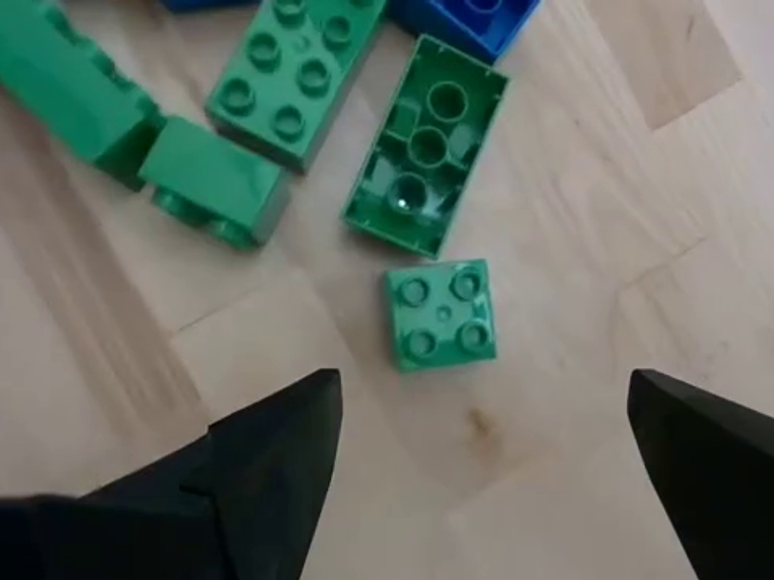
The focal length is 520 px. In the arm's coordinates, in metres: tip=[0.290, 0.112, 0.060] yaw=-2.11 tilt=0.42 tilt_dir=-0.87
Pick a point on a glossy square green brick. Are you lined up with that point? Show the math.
Glossy square green brick: pixel (440, 296)
Where the gripper would land: (450, 359)
Gap right in the picture ~ -0.003 m
Gap up in the picture ~ 0.020 m
Picture right, in the arm's axes = (cos(yaw), sin(yaw)) = (cos(-2.11), sin(-2.11)) = (-0.513, -0.858)
Picture up, in the arm's axes = (-sin(yaw), cos(yaw)) = (0.858, -0.513)
Move = gap right * picture right + gap up * picture up = -0.003 * (-0.513, -0.858) + 0.020 * (0.858, -0.513) = (0.019, -0.008) m
New position = tip + move = (0.290, 0.112) + (0.019, -0.008) = (0.309, 0.104) m
Length of the move = sqrt(0.019**2 + (-0.008)**2) = 0.021 m
Lined up (within 0.02 m)? 0.021 >= 0.02, so no
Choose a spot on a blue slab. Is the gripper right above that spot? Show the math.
Blue slab: pixel (479, 26)
Where the gripper would land: (450, 359)
Gap right in the picture ~ 0.010 m
Gap up in the picture ~ 0.108 m
Picture right, in the arm's axes = (cos(yaw), sin(yaw)) = (cos(-2.11), sin(-2.11)) = (-0.513, -0.858)
Picture up, in the arm's axes = (-sin(yaw), cos(yaw)) = (0.858, -0.513)
Move = gap right * picture right + gap up * picture up = 0.010 * (-0.513, -0.858) + 0.108 * (0.858, -0.513) = (0.088, -0.064) m
New position = tip + move = (0.290, 0.112) + (0.088, -0.064) = (0.378, 0.048) m
Length of the move = sqrt(0.088**2 + (-0.064)**2) = 0.109 m
Lined up (within 0.02 m)? 0.109 >= 0.02, so no
